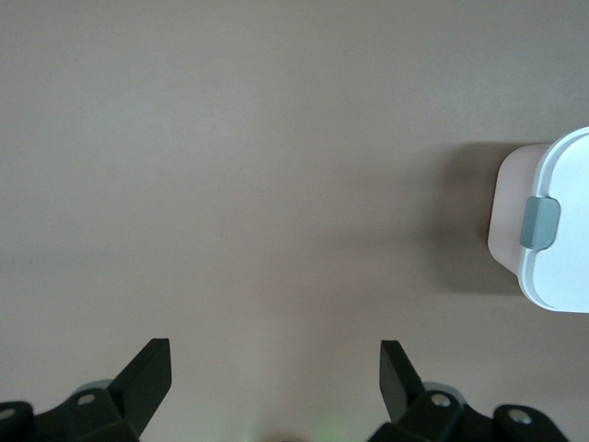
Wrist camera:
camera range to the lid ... 43.5 cm
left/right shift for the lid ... Right: 32.7 cm
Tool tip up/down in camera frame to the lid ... Up
